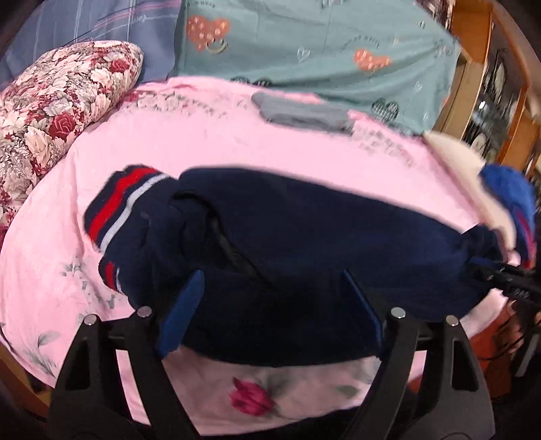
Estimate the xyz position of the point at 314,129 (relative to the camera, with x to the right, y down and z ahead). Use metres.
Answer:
(0.110, -0.210, 0.475)

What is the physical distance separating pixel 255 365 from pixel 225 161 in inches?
10.52

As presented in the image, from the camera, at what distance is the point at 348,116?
0.52 meters

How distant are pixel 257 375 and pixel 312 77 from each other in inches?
30.82

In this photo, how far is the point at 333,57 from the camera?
0.56m

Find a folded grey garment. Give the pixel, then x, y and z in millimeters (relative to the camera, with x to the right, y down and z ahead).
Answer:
(301, 112), at (79, -259, 477)

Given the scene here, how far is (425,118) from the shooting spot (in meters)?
0.73

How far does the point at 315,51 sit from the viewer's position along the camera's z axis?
54.7 cm

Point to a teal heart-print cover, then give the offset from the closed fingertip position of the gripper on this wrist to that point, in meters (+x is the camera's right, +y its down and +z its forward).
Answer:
(321, 51), offset (0.181, -0.607, 0.415)

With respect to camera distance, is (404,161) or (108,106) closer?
(108,106)

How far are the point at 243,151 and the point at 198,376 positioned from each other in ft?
1.03

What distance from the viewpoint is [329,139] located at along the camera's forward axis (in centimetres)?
45.4

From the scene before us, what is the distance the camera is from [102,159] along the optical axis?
247 mm

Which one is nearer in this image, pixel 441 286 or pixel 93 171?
pixel 441 286

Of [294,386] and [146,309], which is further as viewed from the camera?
[294,386]

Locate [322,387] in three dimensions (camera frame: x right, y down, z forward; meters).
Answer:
(0.036, 0.120, 0.104)

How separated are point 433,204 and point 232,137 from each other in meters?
0.47

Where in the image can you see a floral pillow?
[51,108]

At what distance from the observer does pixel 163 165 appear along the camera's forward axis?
0.872 ft

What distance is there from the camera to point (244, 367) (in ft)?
0.36

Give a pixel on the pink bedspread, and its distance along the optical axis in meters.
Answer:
(203, 149), 0.314 meters
